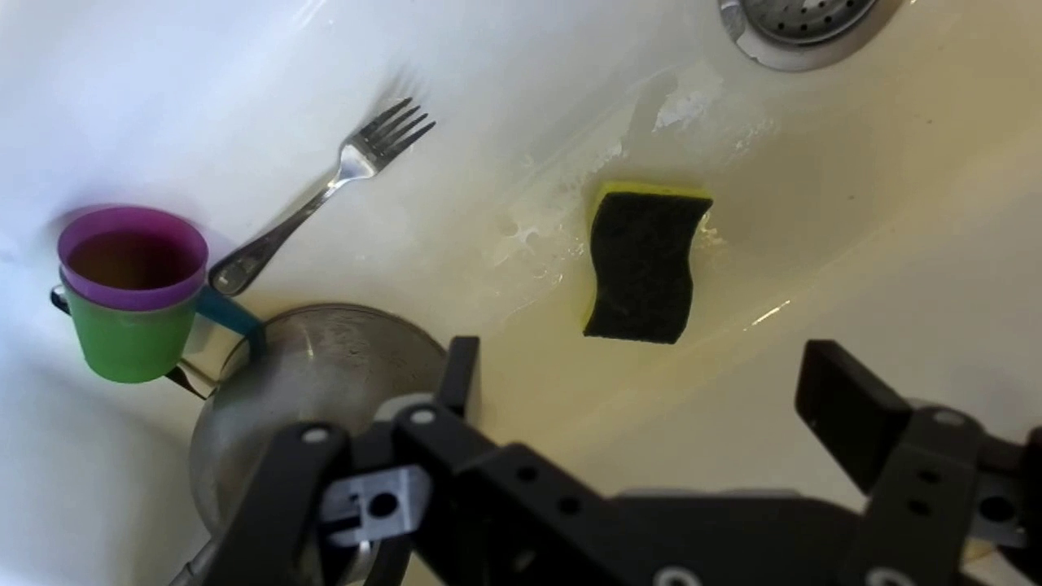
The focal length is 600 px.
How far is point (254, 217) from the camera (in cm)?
39.4
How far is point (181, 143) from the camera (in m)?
0.364
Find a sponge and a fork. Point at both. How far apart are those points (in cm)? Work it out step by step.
Sponge: pixel (649, 214), depth ≈ 38.4 cm
Fork: pixel (378, 143), depth ≈ 36.9 cm
Gap in the image plane ≈ 17.5 cm
Depth gap = 38.4 - 36.9 = 1.5 cm
Total distance = √(gap in the image plane² + depth gap²) = √(17.5² + 1.5²) = 17.6 cm
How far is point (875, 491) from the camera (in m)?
0.087
